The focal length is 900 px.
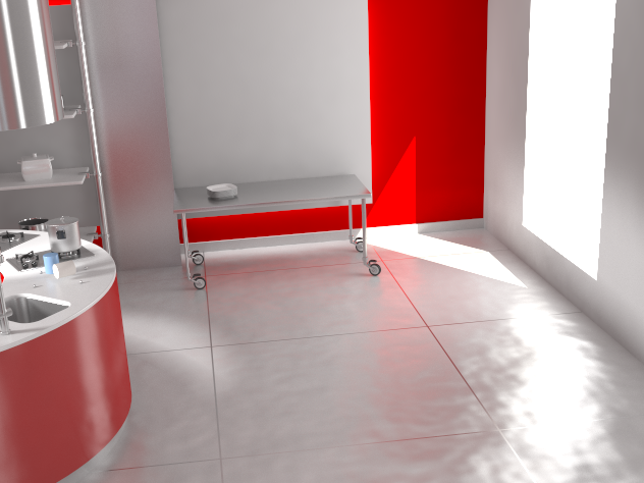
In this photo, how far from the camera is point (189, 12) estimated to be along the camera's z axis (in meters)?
7.29

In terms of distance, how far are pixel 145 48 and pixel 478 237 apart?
10.9 feet

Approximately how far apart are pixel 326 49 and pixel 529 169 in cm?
191

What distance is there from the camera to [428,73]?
8028 millimetres

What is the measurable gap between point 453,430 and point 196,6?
13.6 feet

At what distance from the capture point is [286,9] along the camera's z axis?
7397mm

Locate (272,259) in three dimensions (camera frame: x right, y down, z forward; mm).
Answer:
(-432, 156, 7866)

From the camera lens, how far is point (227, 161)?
25.2 ft

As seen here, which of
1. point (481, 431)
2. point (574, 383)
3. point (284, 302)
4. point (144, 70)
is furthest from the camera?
point (144, 70)

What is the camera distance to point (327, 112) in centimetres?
768

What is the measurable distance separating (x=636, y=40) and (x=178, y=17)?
3564mm

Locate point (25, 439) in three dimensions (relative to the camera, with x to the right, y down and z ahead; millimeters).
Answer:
(-1389, 929, 4136)

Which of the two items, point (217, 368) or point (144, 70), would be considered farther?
point (144, 70)

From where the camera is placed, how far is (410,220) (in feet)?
27.5

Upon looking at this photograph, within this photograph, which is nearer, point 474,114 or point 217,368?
point 217,368

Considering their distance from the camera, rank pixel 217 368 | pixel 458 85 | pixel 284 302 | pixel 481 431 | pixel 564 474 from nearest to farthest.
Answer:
pixel 564 474, pixel 481 431, pixel 217 368, pixel 284 302, pixel 458 85

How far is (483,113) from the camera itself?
8197 millimetres

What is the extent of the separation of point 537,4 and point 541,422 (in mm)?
3465

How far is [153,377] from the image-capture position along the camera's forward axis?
565cm

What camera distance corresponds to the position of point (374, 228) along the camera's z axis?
8.34m

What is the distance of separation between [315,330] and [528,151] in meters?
2.37

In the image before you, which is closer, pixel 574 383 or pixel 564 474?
pixel 564 474

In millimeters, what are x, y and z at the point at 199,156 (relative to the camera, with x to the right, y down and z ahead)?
(-1036, -715, 7624)
